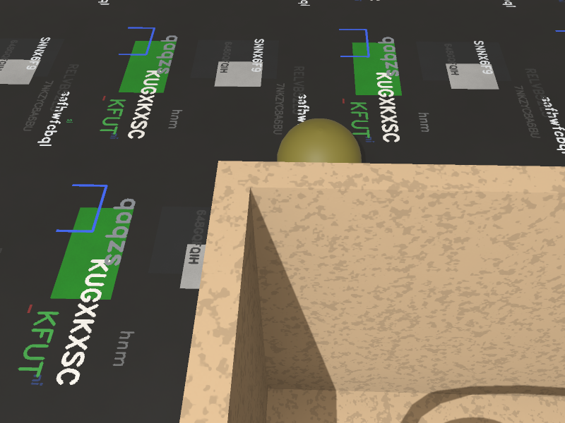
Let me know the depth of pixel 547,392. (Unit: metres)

about 0.304 m

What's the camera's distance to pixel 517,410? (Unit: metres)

about 0.305 m

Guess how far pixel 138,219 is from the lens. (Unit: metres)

about 0.394 m

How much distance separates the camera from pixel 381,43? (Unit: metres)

about 0.518 m

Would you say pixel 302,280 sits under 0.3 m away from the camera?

yes

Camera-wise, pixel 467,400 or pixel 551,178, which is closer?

pixel 551,178

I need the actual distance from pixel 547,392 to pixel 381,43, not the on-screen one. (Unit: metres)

about 0.331 m

